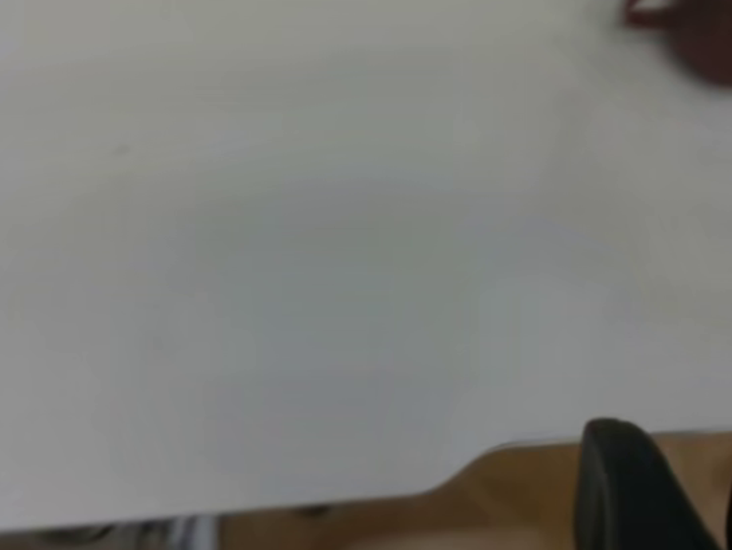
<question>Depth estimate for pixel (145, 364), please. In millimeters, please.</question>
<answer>That's 495 millimeters.</answer>
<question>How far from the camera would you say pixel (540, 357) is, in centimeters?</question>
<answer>Approximately 49.2 centimeters.</answer>
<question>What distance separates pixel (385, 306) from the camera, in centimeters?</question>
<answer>It's about 50.4 centimeters away.</answer>
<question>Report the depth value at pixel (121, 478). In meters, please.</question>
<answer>0.473 meters or so.</answer>
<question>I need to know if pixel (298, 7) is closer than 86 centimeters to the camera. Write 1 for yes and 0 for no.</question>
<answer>1</answer>
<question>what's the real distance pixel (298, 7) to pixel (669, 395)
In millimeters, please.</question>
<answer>Just about 353 millimeters.</answer>
